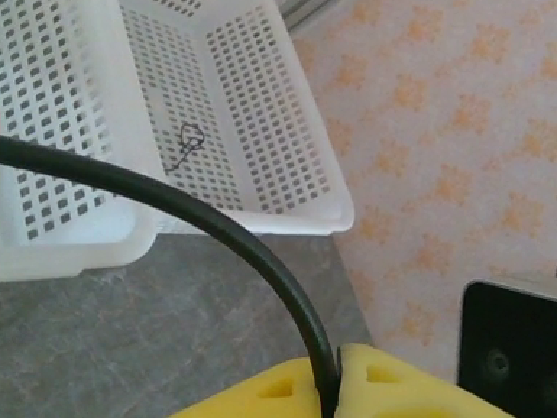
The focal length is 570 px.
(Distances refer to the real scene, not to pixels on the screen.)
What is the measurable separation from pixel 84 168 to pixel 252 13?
63.1cm

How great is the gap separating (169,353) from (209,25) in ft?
1.311

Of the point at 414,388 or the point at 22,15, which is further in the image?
the point at 22,15

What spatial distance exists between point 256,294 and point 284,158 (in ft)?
0.485

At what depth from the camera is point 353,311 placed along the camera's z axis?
703mm

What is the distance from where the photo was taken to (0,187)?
40.5cm

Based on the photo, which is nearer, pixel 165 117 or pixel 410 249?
pixel 165 117

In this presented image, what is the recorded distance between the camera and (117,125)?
0.382 meters

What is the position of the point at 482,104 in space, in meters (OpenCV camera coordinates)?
(0.259, -0.132, 0.694)

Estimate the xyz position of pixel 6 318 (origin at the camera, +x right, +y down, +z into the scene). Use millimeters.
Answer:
(-171, 69, 380)

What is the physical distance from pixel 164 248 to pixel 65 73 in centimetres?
17.2

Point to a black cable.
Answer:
(164,195)

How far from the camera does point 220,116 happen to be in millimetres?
650

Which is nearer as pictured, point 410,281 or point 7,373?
point 7,373

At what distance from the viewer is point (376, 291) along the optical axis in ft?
2.554

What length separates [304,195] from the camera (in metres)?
0.601

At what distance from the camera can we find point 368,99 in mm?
789

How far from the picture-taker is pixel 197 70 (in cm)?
66.1
